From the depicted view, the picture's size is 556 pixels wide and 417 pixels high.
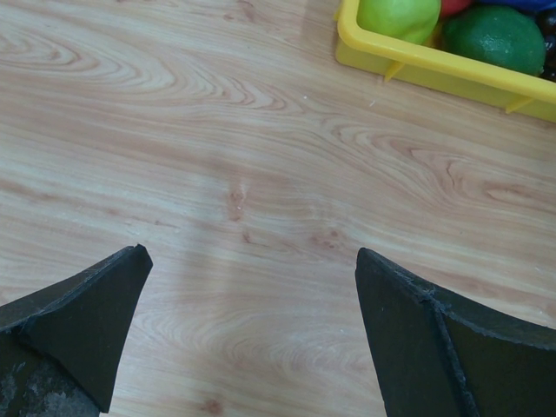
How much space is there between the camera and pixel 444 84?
0.359m

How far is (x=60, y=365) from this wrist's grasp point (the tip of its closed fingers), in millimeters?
79

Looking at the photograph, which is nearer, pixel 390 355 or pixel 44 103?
pixel 390 355

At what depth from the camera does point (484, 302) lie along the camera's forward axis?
0.357 m

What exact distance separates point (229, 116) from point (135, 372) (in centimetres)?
22.9

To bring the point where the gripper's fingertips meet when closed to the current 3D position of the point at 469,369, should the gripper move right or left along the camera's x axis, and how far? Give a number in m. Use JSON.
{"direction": "right", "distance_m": 0.050}

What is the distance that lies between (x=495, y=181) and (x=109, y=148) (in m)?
0.359

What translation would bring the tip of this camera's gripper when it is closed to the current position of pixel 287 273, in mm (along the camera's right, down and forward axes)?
(20, 37, 177)

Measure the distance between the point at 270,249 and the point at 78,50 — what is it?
241 mm

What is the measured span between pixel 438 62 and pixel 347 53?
0.250 ft

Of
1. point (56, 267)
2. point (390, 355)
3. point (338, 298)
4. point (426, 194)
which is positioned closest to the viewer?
point (390, 355)

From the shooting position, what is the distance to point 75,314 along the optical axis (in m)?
0.089

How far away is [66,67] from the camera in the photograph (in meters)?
0.311

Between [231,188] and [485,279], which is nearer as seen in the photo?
[231,188]

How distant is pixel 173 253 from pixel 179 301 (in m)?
0.041

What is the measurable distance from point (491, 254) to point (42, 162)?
0.410 m

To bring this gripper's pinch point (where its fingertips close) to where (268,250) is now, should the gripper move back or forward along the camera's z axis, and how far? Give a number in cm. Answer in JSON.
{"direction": "forward", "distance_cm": 17.6}

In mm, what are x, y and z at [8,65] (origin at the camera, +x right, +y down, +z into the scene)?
(-230, -122, 302)

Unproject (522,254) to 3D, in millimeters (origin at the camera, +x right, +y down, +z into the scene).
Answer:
(232, 43, 371)

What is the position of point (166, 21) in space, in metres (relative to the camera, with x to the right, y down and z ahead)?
(-0.101, -0.170, 0.333)

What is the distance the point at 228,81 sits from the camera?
13.26 inches

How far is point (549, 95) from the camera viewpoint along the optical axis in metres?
0.324

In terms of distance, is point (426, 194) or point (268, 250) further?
point (426, 194)

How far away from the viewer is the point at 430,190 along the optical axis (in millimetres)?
361

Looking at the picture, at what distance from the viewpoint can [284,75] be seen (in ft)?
1.141

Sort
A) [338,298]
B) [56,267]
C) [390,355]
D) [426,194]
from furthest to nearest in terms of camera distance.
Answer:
[426,194]
[338,298]
[56,267]
[390,355]

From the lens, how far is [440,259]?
13.95 inches
